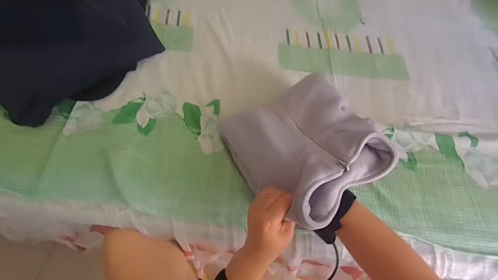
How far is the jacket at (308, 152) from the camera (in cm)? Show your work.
Edges: (232, 115), (328, 225)
Physical size ≈ 24.7 cm
Size in pixels = √((328 - 232)² + (225 - 115)²) = 146 px
Focal length ≈ 240 px
Depth = focal length × physical size / size in pixels = 240 × 24.7 / 146 = 40.6 cm
